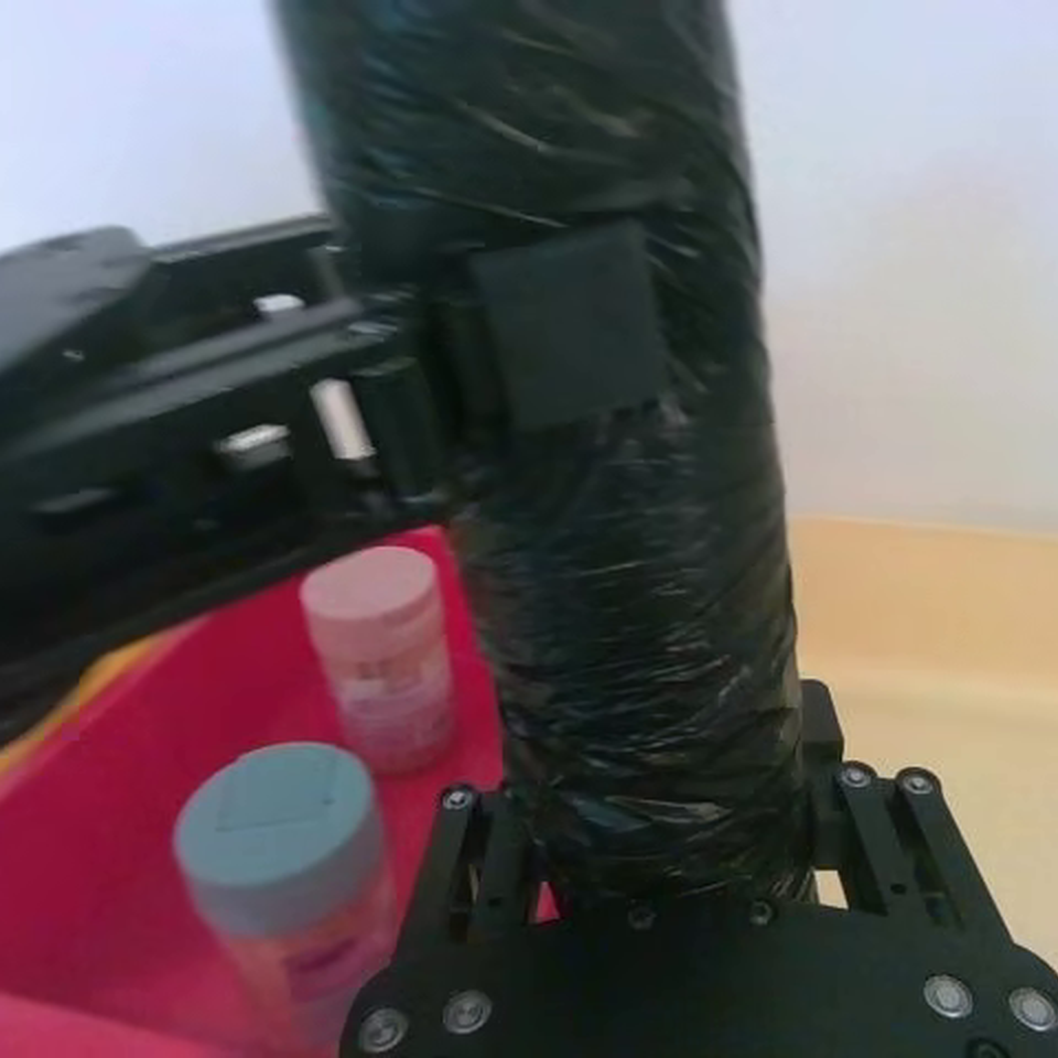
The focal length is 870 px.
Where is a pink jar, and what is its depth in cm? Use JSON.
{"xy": [371, 605], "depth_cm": 31.9}
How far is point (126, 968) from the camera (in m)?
0.283
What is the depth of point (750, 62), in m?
0.352
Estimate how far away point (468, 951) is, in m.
0.108
